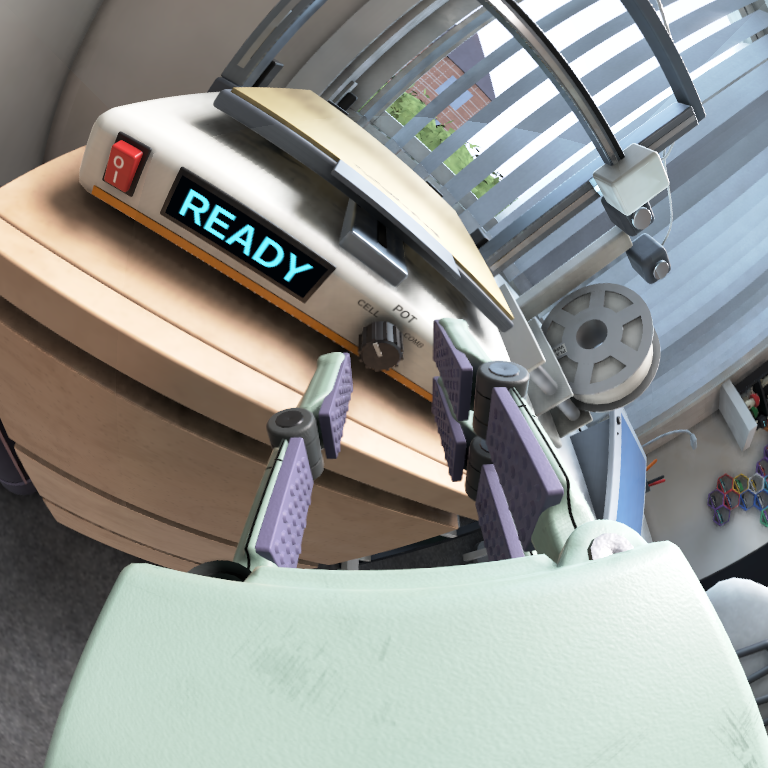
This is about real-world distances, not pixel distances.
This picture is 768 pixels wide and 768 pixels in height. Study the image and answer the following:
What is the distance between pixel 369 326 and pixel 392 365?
2.4 cm

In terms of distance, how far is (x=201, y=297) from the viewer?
0.15 metres

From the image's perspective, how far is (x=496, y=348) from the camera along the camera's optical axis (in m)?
0.26

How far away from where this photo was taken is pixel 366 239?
159mm

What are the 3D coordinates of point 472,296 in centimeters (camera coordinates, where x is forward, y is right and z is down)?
(22.2, 6.0, -6.0)

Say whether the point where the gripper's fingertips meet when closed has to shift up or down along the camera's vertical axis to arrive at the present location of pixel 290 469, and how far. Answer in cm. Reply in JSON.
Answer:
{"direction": "down", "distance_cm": 1.9}

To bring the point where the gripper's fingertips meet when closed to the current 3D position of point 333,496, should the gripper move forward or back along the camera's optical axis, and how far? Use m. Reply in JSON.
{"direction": "forward", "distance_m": 0.088}

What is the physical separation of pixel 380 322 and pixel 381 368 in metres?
0.03

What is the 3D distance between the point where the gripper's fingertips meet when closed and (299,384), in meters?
0.06

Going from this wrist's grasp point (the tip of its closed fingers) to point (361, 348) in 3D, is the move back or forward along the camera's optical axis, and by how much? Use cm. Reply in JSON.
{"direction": "forward", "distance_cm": 4.5}

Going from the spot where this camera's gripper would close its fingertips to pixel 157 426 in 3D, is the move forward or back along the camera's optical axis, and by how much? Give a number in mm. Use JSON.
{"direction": "forward", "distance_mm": 28}

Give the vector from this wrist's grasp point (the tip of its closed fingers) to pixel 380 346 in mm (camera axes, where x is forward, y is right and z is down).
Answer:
(41, -5, -21)

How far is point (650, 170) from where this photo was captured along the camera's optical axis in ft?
0.78

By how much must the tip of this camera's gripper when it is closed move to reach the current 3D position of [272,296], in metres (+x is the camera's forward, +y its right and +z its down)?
(0.036, -0.061, -0.048)

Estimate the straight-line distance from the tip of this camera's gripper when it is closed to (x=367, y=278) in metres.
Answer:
0.07

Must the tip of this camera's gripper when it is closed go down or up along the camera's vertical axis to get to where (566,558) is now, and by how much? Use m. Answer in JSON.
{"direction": "down", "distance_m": 0.022}

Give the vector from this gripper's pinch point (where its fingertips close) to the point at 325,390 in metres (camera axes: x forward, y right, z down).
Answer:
(-0.019, -0.023, 0.000)

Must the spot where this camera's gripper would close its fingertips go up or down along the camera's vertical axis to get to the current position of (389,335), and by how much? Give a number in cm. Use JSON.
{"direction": "up", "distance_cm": 2.7}

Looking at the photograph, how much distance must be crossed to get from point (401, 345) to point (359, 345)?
0.072 ft

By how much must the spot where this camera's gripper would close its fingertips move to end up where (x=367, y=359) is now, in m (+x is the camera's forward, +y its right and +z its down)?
(0.048, -0.012, -0.015)
